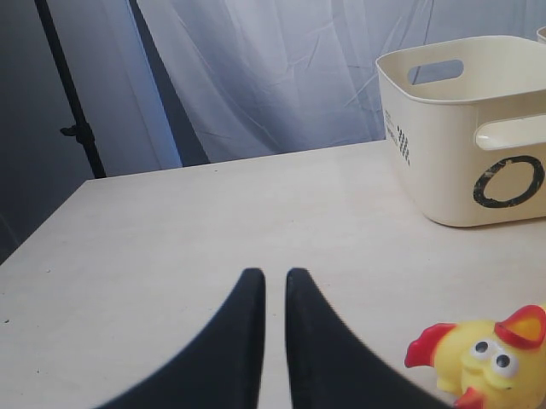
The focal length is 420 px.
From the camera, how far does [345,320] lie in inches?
14.27

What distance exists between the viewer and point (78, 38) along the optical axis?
0.941 metres

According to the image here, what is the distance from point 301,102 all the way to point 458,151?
49.2cm

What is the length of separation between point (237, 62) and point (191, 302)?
1.842ft

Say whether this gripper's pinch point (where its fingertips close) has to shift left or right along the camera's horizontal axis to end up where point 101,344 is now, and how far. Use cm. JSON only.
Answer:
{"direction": "left", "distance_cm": 15.8}

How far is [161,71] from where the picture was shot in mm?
949

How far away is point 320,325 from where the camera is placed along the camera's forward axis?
3.35 inches

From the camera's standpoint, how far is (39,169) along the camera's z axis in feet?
3.393

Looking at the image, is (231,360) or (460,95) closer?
(231,360)

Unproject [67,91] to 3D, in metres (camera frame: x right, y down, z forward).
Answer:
(-0.379, -0.175, 0.788)

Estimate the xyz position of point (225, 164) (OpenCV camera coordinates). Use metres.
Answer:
(-0.078, -0.035, 0.707)

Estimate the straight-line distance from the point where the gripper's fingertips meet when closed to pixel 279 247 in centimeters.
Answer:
35.5

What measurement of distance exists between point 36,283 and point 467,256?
0.476 metres

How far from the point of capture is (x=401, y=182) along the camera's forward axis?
21.51 inches

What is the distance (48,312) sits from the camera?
1.467ft

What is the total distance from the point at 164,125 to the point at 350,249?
709mm

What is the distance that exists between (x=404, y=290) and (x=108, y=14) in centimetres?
84.3

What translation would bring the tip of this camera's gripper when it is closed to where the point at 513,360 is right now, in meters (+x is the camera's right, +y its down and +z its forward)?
(0.127, 0.061, 0.106)

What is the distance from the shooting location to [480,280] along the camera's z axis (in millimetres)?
375

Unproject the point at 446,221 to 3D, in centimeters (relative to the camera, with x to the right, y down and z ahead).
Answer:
(18.3, 3.7, 44.2)

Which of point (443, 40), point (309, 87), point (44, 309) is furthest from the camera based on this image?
point (309, 87)

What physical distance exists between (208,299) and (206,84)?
1.946 ft

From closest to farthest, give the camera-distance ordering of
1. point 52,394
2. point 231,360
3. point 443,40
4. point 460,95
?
point 231,360, point 52,394, point 460,95, point 443,40

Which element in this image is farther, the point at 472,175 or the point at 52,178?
the point at 52,178

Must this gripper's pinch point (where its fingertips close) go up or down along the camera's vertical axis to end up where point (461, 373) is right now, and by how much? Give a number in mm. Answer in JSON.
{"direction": "down", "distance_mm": 77}

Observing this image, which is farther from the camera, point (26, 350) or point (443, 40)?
point (443, 40)

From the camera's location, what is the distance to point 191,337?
1.240 feet
